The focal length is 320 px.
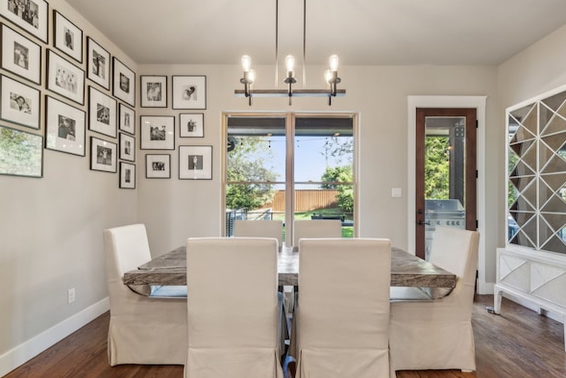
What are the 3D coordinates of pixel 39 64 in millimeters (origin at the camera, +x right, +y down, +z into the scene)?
(-1710, -871, 2258)

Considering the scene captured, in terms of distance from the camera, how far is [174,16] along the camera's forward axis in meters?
2.73

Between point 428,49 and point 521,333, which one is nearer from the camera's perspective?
point 521,333

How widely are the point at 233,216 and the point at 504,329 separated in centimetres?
287

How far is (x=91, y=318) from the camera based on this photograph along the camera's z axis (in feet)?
9.29

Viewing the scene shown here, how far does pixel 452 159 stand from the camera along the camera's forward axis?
3.66 meters

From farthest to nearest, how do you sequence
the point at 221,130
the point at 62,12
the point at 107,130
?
the point at 221,130
the point at 107,130
the point at 62,12

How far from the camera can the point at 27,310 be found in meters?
2.16

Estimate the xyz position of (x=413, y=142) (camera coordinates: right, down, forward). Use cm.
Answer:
(152, -54, 366)

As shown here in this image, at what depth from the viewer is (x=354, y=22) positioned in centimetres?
277

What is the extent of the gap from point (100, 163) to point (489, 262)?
4.31 m

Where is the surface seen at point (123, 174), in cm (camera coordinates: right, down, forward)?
(-170, -15, 338)

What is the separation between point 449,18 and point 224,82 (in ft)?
7.67

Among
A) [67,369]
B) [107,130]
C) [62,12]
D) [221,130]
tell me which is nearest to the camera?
[67,369]

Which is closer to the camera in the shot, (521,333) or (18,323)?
(18,323)

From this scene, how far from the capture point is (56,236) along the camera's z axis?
95.5 inches

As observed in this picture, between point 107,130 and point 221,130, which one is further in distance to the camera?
point 221,130

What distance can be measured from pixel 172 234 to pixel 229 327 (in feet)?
7.68

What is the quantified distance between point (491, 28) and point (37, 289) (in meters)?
4.29

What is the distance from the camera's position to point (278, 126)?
12.5 feet

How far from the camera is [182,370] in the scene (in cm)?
199

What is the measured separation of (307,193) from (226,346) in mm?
2403

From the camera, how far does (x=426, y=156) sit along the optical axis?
3662mm
